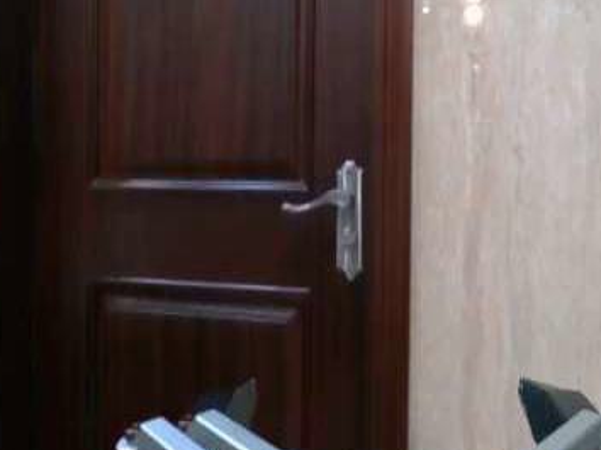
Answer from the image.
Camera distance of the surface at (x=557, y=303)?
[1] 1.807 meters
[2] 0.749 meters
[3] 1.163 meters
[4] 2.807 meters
2
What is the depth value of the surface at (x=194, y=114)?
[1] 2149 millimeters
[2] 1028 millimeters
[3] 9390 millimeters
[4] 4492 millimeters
2
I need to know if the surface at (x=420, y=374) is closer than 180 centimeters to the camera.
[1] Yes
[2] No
1
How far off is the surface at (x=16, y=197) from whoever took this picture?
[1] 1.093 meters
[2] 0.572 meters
1
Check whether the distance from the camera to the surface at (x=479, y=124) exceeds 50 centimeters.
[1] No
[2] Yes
2
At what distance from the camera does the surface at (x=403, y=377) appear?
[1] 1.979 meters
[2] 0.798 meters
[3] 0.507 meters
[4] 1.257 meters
2
